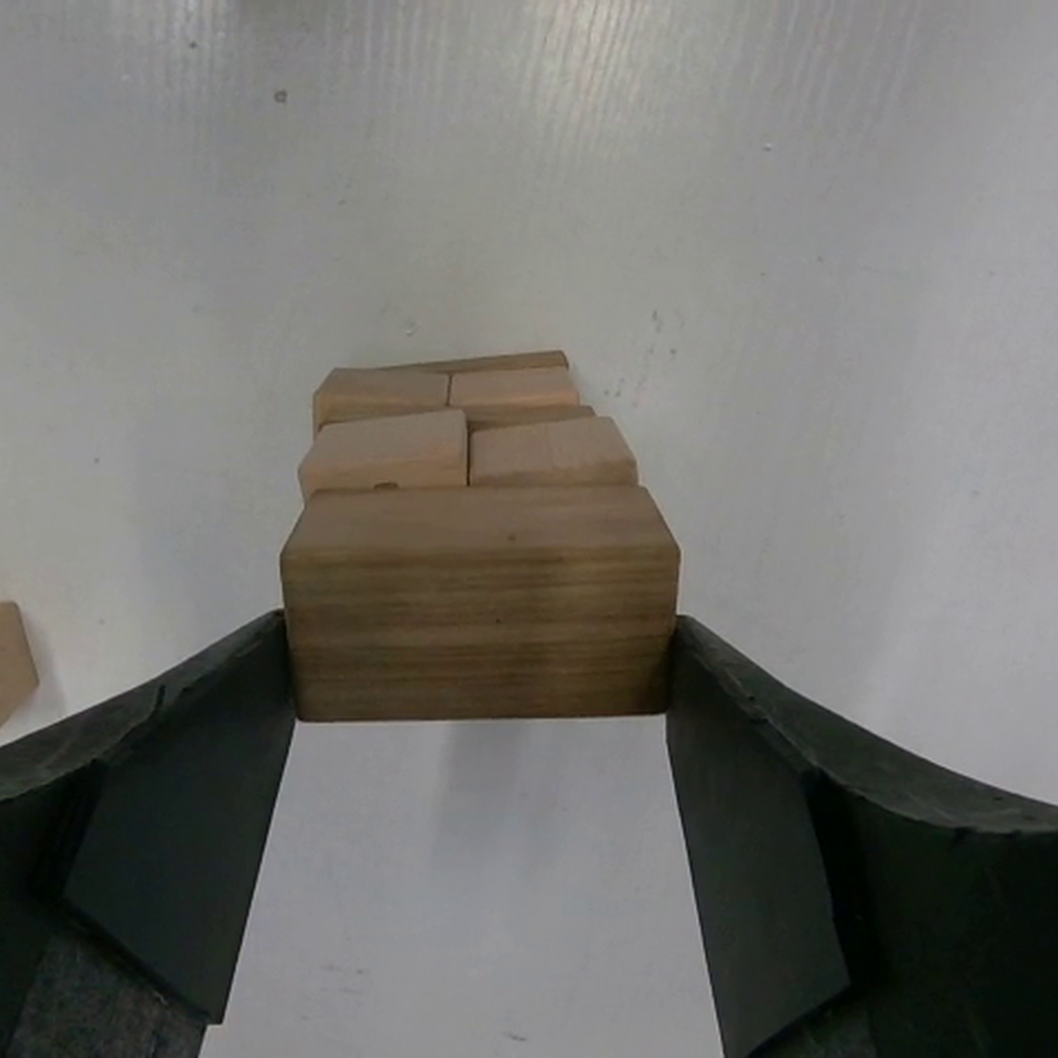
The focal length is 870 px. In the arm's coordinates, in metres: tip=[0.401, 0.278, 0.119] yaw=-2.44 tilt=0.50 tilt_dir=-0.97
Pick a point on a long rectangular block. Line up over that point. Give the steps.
Long rectangular block: at (481, 602)
Spot straight below the gripper: (478, 631)
Offset right in the picture ≈ 0.001 m
Offset up in the picture ≈ 0.012 m
Picture right, in the arm's axes = (cos(yaw), sin(yaw)) = (cos(-2.44), sin(-2.44)) = (-0.764, -0.645)
Picture up, in the arm's axes = (-sin(yaw), cos(yaw)) = (0.645, -0.764)
Move = offset right × picture right + offset up × picture up = 0.001 × (-0.764, -0.645) + 0.012 × (0.645, -0.764) = (0.007, -0.010) m
Goal = tip + move = (0.401, 0.278) + (0.007, -0.010) = (0.408, 0.268) m
Distance to move = √(0.007² + (-0.010)²) = 0.012 m
Lined up to begin with (within 0.02 m)? 0.012 < 0.02, so yes
